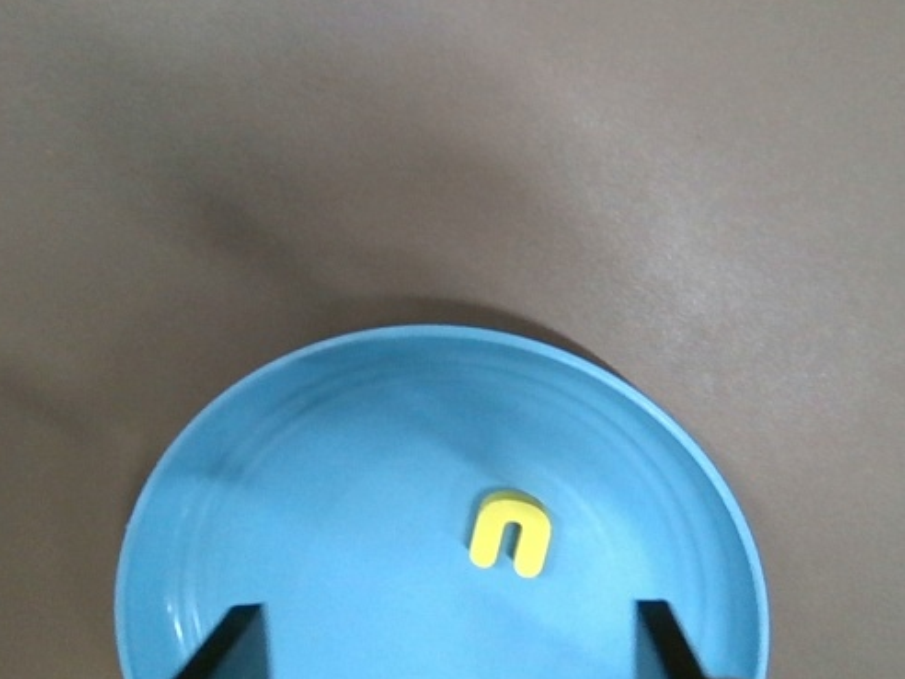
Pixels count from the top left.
Prompt: how far left or right do the fingers have to go to be in line with the yellow arch-shaped letter
In inches, please.
Response: Right 0.5 in

Prompt: lateral delta fingertips to the blue plate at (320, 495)
In inches, please.
Response: Left 1.8 in

Prompt: How far to go forward till I'm level with the blue plate, in inches?
Response: 2.4 in

Prompt: How much more forward travel do the fingers need to be level with the yellow arch-shaped letter, in inches?
Response: 2.2 in

